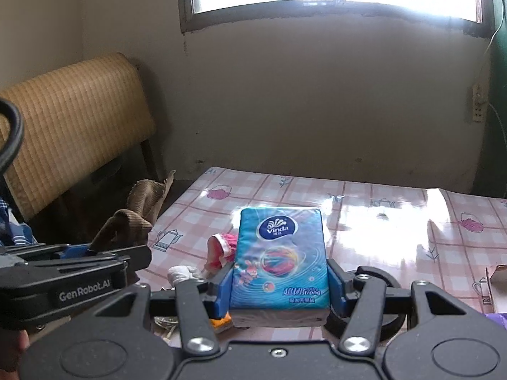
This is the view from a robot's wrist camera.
(1) Determine whether the blue Vinda tissue pack at column 280, row 287 is narrower than 1.9 centimetres.
Solution: no
